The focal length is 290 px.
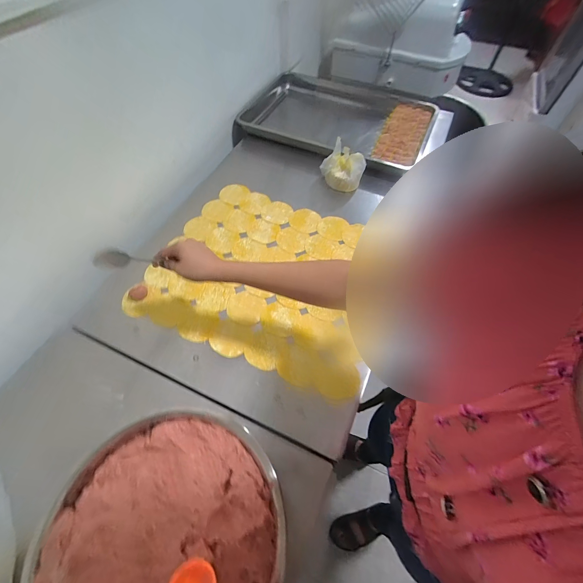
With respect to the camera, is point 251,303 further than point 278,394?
Yes

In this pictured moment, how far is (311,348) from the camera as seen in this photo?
1.912ft

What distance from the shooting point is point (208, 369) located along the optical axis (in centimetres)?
55.9

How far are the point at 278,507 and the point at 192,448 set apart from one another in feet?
0.433

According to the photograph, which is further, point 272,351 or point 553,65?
point 553,65

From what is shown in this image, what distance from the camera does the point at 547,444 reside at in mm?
177

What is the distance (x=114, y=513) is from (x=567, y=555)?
1.363ft

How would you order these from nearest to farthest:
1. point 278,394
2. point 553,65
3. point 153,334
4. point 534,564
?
point 534,564, point 278,394, point 153,334, point 553,65

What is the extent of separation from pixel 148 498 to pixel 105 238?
914mm

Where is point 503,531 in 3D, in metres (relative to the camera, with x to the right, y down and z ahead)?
(0.141, 0.160, 0.195)

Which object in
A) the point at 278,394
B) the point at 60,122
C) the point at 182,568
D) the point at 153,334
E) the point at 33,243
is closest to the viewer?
the point at 182,568

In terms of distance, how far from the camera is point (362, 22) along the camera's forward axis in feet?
3.563

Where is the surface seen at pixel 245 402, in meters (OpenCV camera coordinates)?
(-0.082, 0.199, 0.527)

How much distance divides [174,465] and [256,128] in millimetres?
900

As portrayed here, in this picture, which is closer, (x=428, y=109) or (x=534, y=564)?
(x=534, y=564)

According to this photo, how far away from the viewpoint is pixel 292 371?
56.0cm

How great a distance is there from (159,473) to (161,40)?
1.571m

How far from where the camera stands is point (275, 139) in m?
0.918

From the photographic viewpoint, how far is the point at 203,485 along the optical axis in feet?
1.188

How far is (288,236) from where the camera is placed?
0.734 metres

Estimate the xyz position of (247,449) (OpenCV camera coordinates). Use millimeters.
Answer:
(-60, 212, 395)

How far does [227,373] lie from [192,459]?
185 millimetres

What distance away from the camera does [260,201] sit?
796mm
